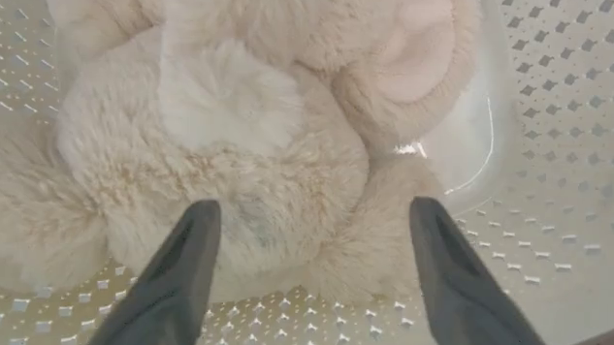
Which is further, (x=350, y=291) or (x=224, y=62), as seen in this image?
(x=350, y=291)

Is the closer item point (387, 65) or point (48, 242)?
point (48, 242)

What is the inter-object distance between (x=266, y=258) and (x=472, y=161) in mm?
148

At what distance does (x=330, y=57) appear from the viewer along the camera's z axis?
0.19 metres

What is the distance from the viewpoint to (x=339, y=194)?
191 mm

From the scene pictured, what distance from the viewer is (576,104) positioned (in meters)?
0.22

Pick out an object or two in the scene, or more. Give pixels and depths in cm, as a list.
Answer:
- plush laundry [240, 69]: 14.2 cm
- basket [588, 138]: 21.0 cm

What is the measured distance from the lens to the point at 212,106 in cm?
14.4

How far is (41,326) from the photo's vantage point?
17.7 cm

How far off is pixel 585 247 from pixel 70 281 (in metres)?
0.20

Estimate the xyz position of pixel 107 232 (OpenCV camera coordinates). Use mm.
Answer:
(-76, 23, 183)

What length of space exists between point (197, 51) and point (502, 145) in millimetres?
194

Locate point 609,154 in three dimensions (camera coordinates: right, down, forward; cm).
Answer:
(12.9, -0.8, 19.4)

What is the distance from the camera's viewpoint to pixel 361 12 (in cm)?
19.2

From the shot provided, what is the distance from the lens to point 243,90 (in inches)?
5.62

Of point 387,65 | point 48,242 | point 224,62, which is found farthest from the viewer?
point 387,65

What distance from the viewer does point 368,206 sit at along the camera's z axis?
0.666ft

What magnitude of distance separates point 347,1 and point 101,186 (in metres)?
0.12
